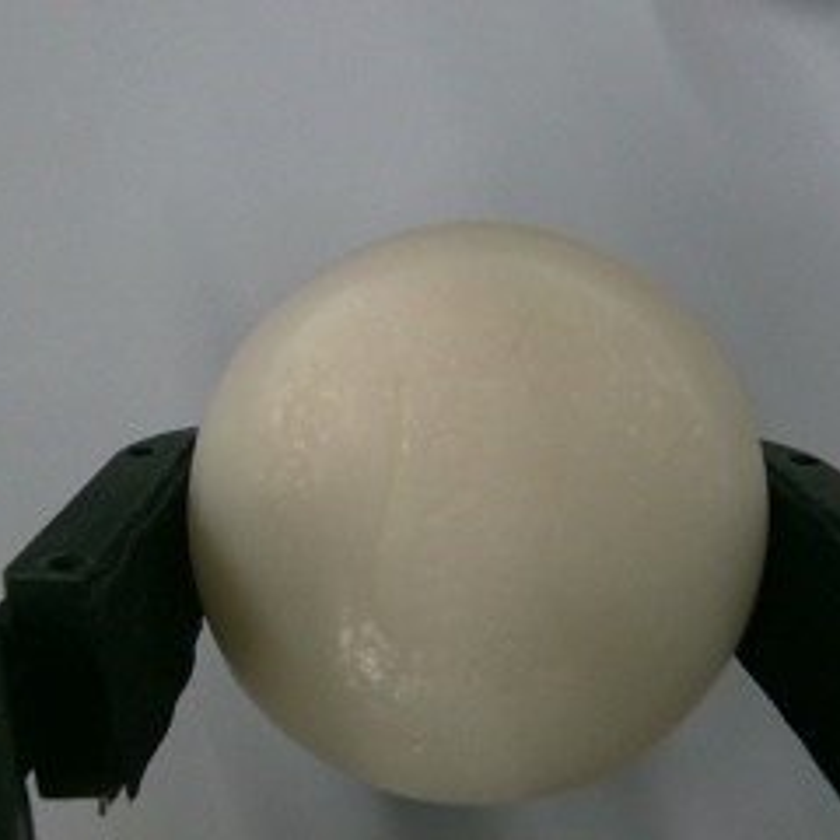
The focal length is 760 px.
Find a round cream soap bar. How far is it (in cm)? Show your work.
Location: (481, 484)
Endpoints: (190, 514), (764, 514)
Size in pixels = 764 - 190 = 574 px
Physical size ≈ 6.0 cm
Distance from the camera = focal length · physical size / size in pixels = 760 · 6.0 / 574 = 7.9 cm
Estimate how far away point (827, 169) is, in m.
0.133
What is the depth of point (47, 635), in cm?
6.6
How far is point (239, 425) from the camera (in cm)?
7.9
